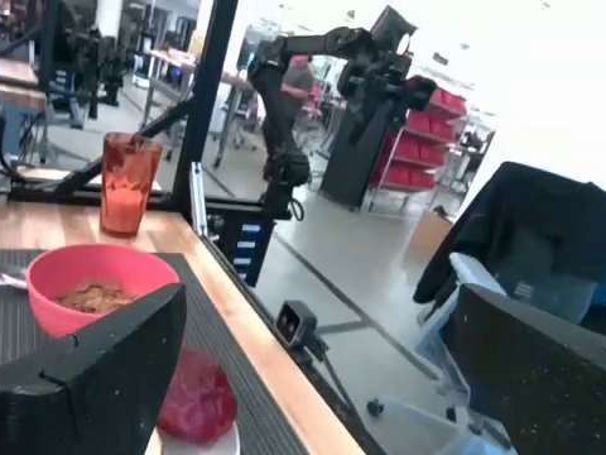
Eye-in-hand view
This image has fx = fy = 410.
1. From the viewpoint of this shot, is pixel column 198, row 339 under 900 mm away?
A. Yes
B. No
A
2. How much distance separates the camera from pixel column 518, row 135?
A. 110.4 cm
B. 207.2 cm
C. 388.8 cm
C
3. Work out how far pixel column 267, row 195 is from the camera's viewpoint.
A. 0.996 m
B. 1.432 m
A
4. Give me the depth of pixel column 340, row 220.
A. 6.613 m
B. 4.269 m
B
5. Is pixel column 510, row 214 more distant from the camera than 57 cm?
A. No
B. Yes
B
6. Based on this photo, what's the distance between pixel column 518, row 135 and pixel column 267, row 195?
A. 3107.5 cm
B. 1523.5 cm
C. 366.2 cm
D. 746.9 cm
C
